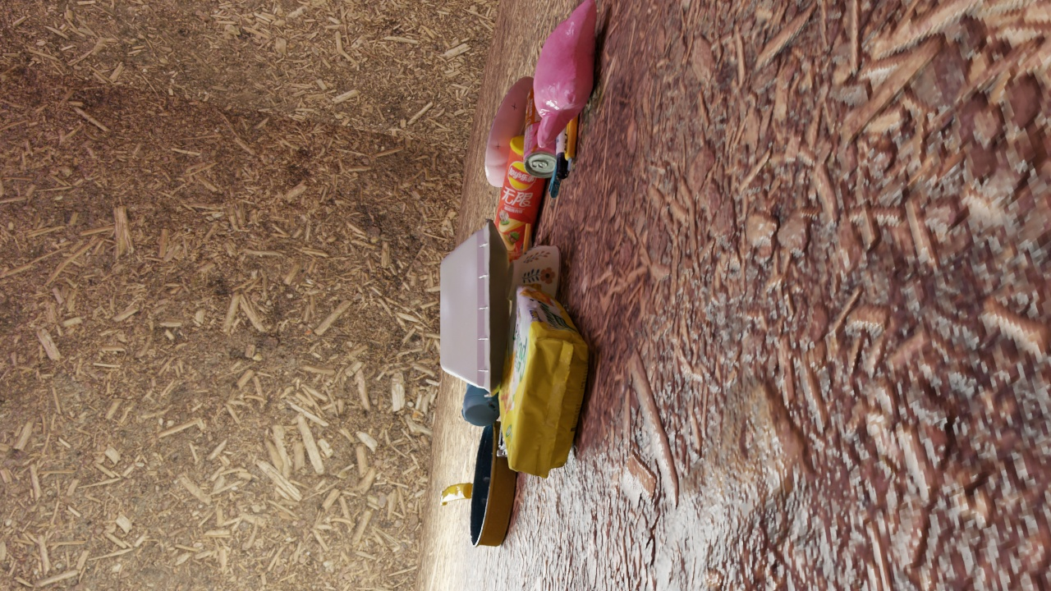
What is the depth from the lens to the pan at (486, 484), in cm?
124.2
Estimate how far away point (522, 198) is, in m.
1.213
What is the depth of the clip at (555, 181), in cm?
110.3
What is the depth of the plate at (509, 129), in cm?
127.8
